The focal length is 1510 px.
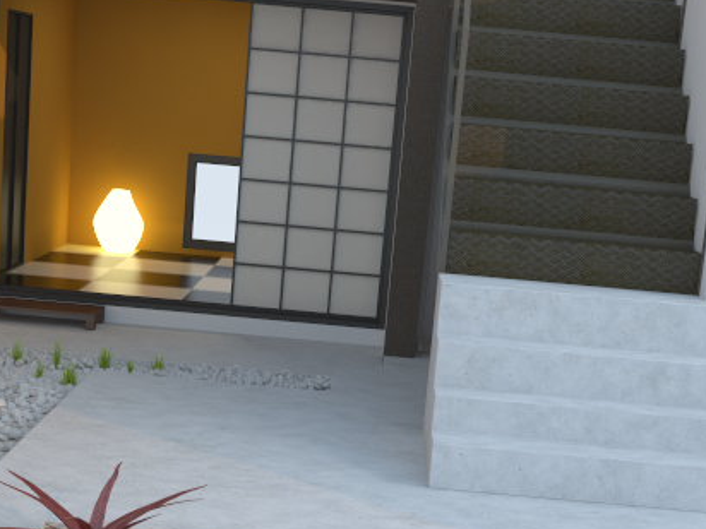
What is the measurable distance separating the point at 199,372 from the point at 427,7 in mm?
2354

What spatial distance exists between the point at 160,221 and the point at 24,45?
218 cm

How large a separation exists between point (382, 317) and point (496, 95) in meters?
2.37

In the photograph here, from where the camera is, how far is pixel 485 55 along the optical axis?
757cm

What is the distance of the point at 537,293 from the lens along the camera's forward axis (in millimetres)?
6343

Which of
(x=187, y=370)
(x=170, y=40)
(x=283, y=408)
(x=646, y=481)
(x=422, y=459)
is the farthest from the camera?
(x=170, y=40)

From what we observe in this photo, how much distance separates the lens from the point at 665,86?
7564 millimetres

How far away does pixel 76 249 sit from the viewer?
39.0ft

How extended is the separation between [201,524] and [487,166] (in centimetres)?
270

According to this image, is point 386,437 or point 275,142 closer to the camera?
point 386,437

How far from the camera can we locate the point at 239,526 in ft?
16.8

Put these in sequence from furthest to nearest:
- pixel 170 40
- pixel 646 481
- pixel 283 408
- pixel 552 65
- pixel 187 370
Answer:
pixel 170 40, pixel 187 370, pixel 552 65, pixel 283 408, pixel 646 481

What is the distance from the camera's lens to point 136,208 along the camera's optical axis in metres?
12.0

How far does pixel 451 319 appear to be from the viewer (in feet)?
20.9

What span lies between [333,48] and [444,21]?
1021 millimetres

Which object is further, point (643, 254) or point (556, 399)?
point (643, 254)

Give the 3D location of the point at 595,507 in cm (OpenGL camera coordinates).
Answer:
(93, -93, -576)

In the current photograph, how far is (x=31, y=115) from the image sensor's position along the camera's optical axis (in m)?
10.7

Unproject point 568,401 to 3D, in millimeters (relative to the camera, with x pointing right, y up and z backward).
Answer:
(869, -554, -6097)

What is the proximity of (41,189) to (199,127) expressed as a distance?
1.50 meters

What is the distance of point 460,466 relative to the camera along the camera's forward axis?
5.82 meters

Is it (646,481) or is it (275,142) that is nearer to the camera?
(646,481)

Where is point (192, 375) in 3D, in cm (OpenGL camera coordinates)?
(-84, -59, -795)
